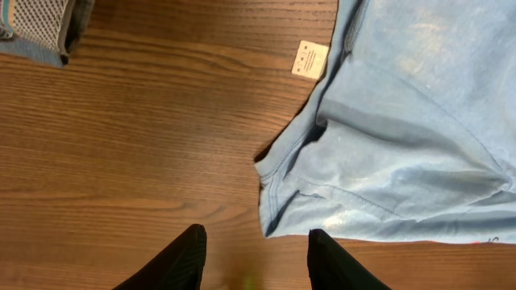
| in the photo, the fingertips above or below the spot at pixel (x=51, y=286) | above |
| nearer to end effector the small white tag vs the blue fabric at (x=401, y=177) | the small white tag |
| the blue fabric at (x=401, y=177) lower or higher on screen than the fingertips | higher |
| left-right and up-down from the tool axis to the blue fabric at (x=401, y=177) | 14.6 cm right, 7.4 cm down |
